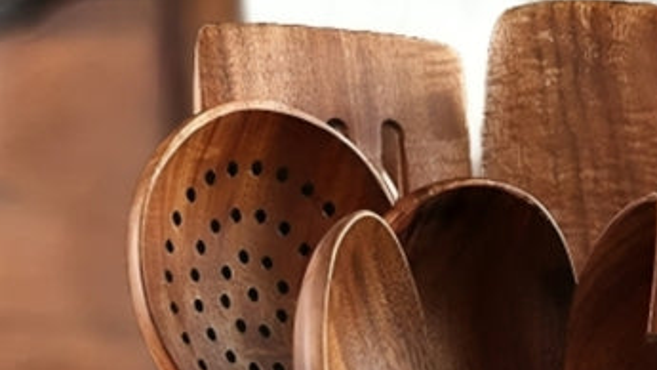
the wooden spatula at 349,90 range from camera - 100 cm
